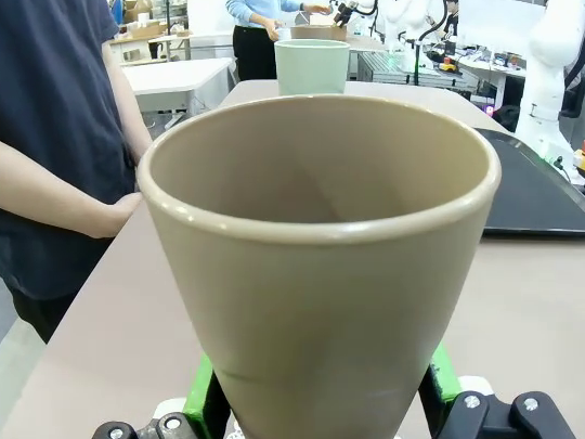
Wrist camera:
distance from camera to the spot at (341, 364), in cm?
~7.2 cm
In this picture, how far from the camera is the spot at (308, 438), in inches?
~3.7 in
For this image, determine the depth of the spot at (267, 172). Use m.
~0.117 m
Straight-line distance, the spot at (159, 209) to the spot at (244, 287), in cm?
~2.0 cm
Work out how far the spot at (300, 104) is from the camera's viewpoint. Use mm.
~112 mm
